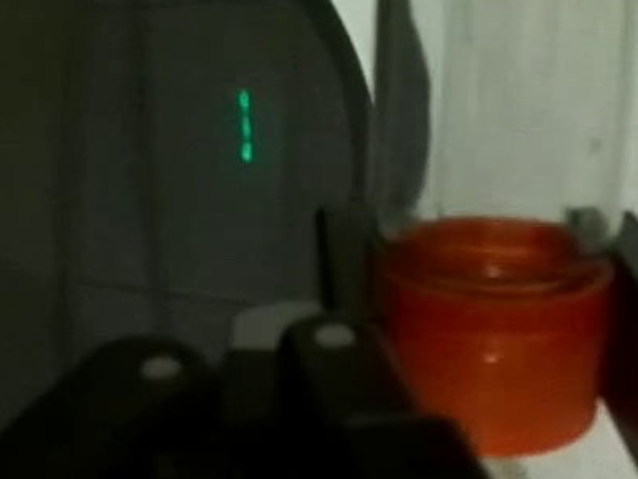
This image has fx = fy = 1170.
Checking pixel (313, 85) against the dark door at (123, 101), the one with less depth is the dark door at (123, 101).
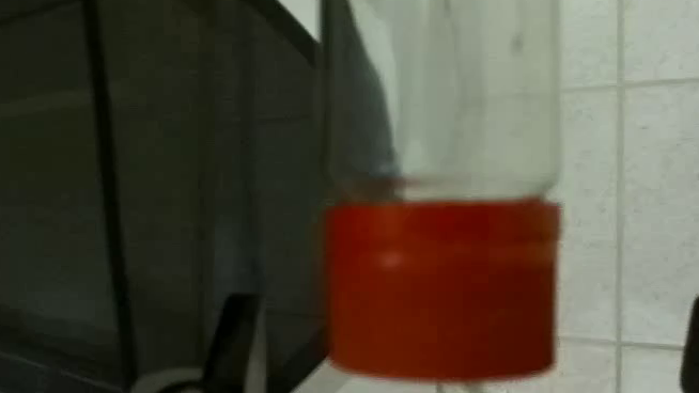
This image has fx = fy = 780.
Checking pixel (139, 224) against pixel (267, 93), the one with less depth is pixel (139, 224).
